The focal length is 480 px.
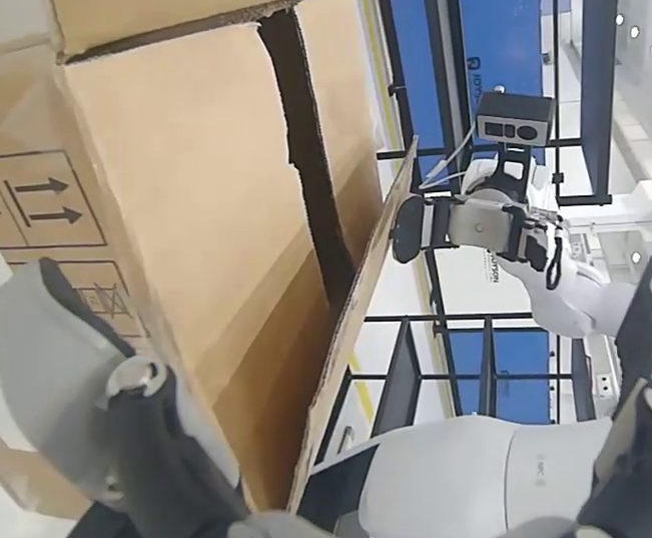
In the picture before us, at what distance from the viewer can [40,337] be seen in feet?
0.289

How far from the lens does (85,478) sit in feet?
0.288

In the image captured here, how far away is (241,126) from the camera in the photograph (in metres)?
0.217

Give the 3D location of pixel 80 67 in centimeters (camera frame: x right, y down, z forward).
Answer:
(-6.8, -5.6, 14.0)

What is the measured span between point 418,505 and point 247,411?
439mm

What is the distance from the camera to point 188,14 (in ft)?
0.586

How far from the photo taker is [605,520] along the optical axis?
0.059m

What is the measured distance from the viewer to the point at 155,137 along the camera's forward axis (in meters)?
0.167

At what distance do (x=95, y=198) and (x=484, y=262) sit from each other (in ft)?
12.233

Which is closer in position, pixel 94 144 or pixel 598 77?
pixel 94 144

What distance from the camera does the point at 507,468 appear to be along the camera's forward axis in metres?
0.541

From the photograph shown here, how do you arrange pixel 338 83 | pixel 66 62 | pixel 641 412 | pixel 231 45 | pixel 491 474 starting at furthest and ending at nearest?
1. pixel 491 474
2. pixel 338 83
3. pixel 231 45
4. pixel 66 62
5. pixel 641 412

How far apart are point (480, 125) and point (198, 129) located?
292 mm

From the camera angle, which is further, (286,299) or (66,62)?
(286,299)

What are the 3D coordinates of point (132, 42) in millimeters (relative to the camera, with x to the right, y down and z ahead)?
(-62, -73, 161)

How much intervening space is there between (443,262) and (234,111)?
3655mm

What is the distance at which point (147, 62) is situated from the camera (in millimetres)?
162
